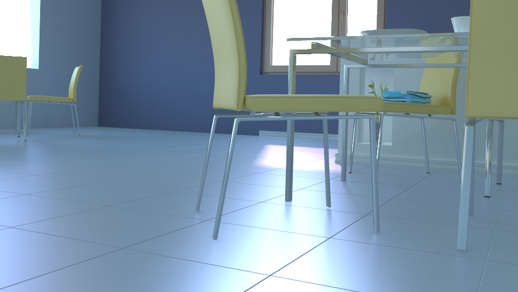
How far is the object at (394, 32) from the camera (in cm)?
181.3
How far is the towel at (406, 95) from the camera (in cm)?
263.6
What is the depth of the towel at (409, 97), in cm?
263.7
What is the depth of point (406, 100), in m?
2.622
